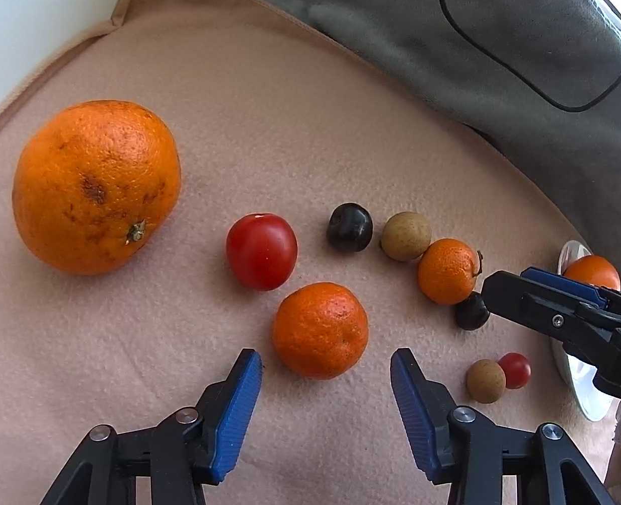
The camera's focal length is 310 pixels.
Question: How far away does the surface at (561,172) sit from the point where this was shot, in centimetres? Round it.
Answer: That's 21 centimetres.

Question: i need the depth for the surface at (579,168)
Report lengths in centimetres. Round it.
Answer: Maybe 19 centimetres.

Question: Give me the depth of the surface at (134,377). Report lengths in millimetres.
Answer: Roughly 106 millimetres.

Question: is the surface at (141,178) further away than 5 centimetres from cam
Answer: Yes.

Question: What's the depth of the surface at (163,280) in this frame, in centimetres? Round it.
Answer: It's roughly 13 centimetres from the lens.

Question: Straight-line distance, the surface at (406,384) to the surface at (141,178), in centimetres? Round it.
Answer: ~11 centimetres

